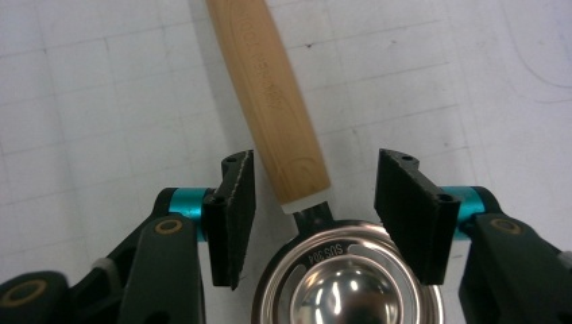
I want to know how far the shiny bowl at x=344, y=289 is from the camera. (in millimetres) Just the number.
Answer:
110
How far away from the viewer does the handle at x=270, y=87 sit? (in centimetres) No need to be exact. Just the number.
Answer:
10
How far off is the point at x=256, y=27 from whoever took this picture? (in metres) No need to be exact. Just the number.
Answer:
0.11
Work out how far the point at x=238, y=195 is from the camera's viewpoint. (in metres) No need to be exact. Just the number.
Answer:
0.08
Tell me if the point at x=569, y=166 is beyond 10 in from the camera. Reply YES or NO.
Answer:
NO
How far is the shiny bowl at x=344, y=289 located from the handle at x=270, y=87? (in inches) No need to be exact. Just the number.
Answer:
3
